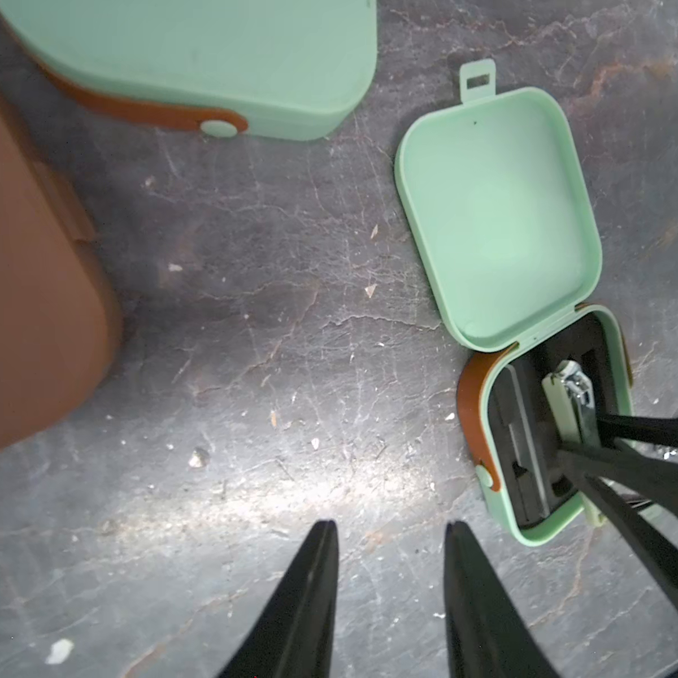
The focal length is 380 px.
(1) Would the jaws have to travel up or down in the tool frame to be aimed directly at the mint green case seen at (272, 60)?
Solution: Up.
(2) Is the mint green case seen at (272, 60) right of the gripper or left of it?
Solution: Left.
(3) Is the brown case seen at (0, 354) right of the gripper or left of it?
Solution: Left.
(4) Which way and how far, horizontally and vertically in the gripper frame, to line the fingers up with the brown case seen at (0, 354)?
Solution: 9.9 centimetres left, then 3.9 centimetres up.
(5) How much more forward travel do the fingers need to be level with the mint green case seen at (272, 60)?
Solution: Roughly 8.0 centimetres.
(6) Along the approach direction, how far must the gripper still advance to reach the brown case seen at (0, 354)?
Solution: Roughly 2.2 centimetres.
